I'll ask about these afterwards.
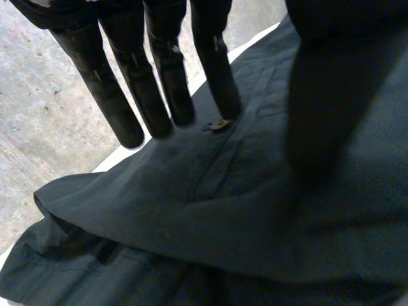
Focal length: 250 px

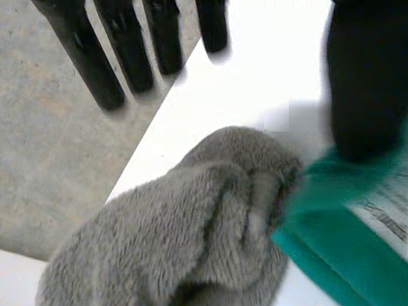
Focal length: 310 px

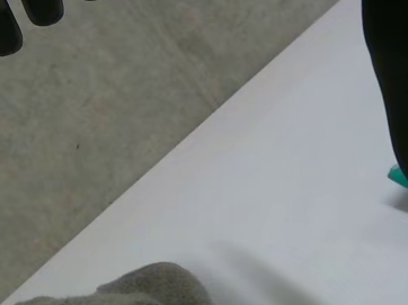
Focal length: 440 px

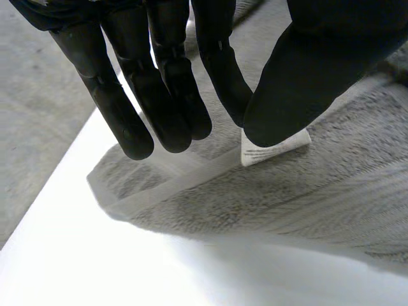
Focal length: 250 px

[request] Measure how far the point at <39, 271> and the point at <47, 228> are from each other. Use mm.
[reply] 78
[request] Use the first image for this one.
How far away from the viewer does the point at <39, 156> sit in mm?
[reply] 471
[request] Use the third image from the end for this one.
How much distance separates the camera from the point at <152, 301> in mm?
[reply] 141
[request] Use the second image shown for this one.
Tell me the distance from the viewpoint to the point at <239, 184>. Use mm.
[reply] 163
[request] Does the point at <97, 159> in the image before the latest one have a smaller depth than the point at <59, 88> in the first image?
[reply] No.
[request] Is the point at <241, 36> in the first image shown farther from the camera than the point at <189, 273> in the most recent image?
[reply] Yes.
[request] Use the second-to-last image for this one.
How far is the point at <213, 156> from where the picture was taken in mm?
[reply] 557
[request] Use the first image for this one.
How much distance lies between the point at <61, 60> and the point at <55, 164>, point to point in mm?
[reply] 219
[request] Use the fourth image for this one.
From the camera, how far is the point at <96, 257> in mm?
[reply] 258
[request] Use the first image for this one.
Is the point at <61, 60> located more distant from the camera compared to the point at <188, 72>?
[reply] No.
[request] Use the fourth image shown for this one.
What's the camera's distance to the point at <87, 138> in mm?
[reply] 537
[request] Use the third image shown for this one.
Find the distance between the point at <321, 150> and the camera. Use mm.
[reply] 402
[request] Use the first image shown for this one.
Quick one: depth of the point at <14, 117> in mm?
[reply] 452
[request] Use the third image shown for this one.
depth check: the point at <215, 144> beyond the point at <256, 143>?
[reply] Yes.
